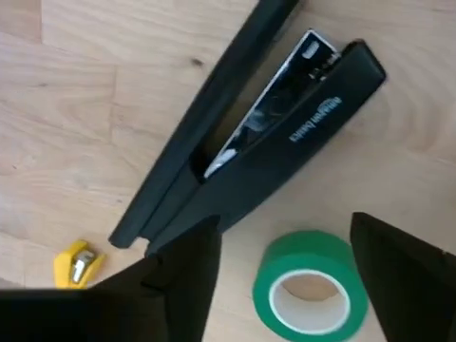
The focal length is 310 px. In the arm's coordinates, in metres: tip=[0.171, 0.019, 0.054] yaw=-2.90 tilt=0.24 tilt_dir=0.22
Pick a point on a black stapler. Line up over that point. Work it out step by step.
Black stapler: at (274, 124)
Going straight down, the gripper lands at: (304, 166)
Error right in the picture ≈ -0.011 m
Error up in the picture ≈ 0.028 m
Picture right, in the arm's axes = (cos(yaw), sin(yaw)) = (cos(-2.90), sin(-2.90)) = (-0.971, -0.239)
Picture up, in the arm's axes = (-sin(yaw), cos(yaw)) = (0.239, -0.971)
Move = error right × picture right + error up × picture up = -0.011 × (-0.971, -0.239) + 0.028 × (0.239, -0.971) = (0.017, -0.025) m
New position = tip + move = (0.171, 0.019) + (0.017, -0.025) = (0.188, -0.006) m
Length of the move = √(0.017² + (-0.025)²) = 0.030 m
Lined up already (within 0.02 m)? 0.030 ≥ 0.02, so no
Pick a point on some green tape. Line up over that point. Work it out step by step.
Green tape: at (311, 286)
Going straight down, the gripper lands at: (304, 166)
Error right in the picture ≈ 0.009 m
Error up in the picture ≈ -0.077 m
Picture right, in the arm's axes = (cos(yaw), sin(yaw)) = (cos(-2.90), sin(-2.90)) = (-0.971, -0.239)
Picture up, in the arm's axes = (-sin(yaw), cos(yaw)) = (0.239, -0.971)
Move = error right × picture right + error up × picture up = 0.009 × (-0.971, -0.239) + (-0.077) × (0.239, -0.971) = (-0.027, 0.073) m
New position = tip + move = (0.171, 0.019) + (-0.027, 0.073) = (0.144, 0.092) m
Length of the move = √((-0.027)² + 0.073²) = 0.078 m
Lined up already (within 0.02 m)? 0.078 ≥ 0.02, so no
